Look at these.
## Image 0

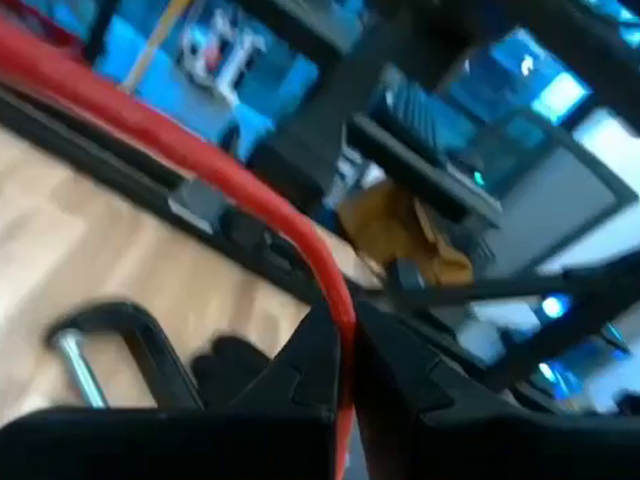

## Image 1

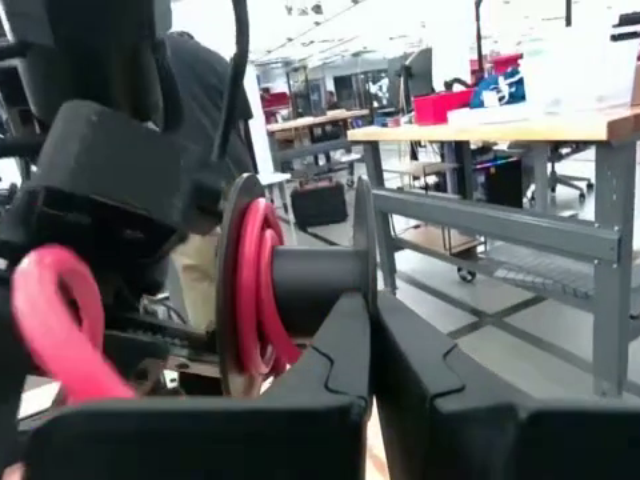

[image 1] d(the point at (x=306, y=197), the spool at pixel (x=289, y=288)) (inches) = 158.1
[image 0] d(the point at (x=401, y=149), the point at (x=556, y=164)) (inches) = 26.0
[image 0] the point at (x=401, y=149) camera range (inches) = 31.8
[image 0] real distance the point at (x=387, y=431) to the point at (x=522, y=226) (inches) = 49.8
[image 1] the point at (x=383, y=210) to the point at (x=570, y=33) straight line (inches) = 45.1
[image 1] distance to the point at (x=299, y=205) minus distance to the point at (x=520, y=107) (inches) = 113.7
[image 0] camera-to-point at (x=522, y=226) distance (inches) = 47.9
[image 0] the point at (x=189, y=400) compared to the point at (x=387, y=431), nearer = point at (x=387, y=431)
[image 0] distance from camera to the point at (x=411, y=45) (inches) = 7.3
